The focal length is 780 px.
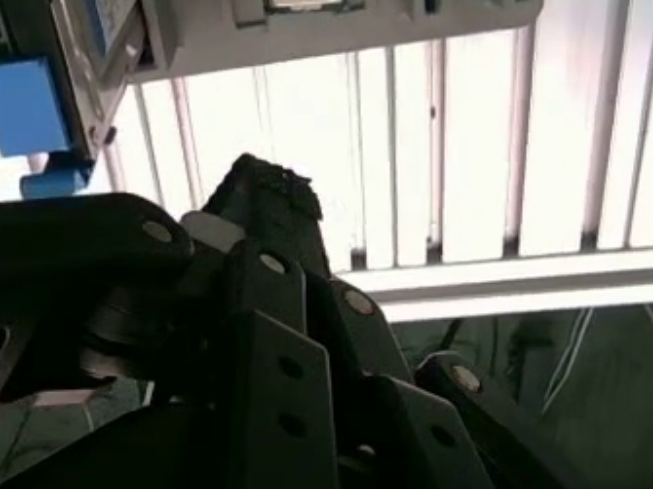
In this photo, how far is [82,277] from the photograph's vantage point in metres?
0.097

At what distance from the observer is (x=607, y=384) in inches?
62.48

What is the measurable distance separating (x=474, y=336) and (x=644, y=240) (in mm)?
1095

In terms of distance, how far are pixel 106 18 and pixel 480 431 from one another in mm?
188

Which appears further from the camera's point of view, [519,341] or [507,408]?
[519,341]

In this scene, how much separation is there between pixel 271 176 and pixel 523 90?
0.248 metres

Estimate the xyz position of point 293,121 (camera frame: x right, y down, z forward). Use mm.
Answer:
(-17, -60, 379)

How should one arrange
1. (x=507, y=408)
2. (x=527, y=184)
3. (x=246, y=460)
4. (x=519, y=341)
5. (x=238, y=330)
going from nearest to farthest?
1. (x=246, y=460)
2. (x=238, y=330)
3. (x=507, y=408)
4. (x=527, y=184)
5. (x=519, y=341)

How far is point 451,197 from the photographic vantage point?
0.408 meters

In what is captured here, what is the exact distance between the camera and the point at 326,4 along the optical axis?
33.3 cm

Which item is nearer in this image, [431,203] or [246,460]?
[246,460]

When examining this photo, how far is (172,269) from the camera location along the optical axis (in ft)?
0.350

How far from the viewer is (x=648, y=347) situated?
5.065ft

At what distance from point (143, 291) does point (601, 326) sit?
4.957 feet

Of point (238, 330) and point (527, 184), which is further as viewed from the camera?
point (527, 184)

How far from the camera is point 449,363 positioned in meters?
0.125

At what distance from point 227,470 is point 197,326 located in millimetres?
39

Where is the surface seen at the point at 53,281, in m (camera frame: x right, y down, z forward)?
(-0.034, 0.005, 0.093)

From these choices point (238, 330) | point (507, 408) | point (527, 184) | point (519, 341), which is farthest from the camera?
point (519, 341)

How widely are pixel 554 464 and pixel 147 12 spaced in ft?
0.815

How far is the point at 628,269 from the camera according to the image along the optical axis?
437 millimetres

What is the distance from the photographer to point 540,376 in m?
1.556

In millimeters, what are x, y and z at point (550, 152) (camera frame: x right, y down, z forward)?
(109, -45, 399)
